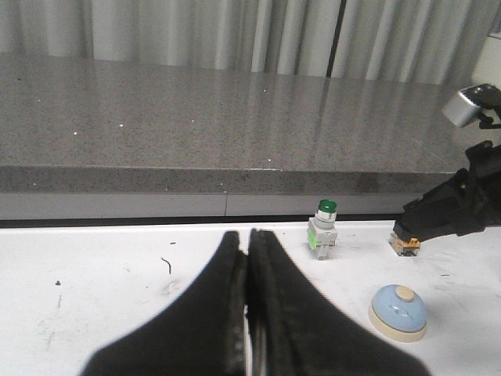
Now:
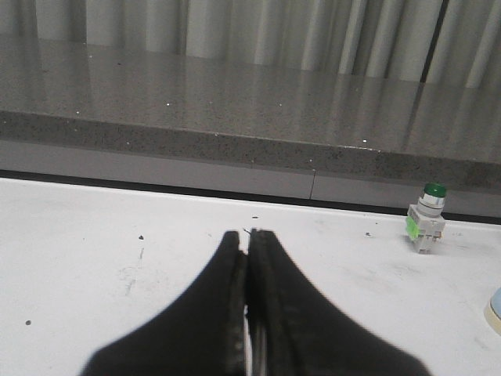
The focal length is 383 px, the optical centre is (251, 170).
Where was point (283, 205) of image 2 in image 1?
[200, 225]
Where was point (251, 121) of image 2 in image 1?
[163, 147]
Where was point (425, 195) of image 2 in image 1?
[319, 211]
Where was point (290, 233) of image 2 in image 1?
[206, 256]
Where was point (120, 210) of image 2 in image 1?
[33, 254]
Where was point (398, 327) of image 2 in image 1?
hidden
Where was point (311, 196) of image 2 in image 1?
[225, 213]
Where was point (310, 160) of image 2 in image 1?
[221, 183]
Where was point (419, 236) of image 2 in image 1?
[318, 246]
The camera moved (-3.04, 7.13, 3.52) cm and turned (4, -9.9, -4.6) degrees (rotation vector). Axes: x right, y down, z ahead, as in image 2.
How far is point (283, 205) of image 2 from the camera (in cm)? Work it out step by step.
Same point in image 1: (200, 225)
Lens distortion: small
Without the rotation = (200, 225) rotated by (-4, 9.9, 4.6) degrees = (261, 250)
Shift in y = 250 - 205 = 45 px
Pixels from centre = 250 - 170 = 80 px
Depth = (focal length * move down - pixels from centre * move ahead) / shift = (383 * 7.13 - 80 * 3.52) / 45 = (2730.79 - 281.6) / 45 = 2449.19 / 45 = 54.4 cm
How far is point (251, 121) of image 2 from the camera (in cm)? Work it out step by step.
Same point in image 1: (163, 147)
Lens distortion: small
Without the rotation = (163, 147) rotated by (-4, 9.9, 4.6) degrees = (232, 170)
Shift in y = 170 - 121 = 49 px
Pixels from centre = 170 - 170 = 0 px
Depth = (focal length * move down - pixels from centre * move ahead) / shift = (383 * 7.13 - 0 * 3.52) / 49 = (2730.79 - 0) / 49 = 2730.79 / 49 = 55.7 cm
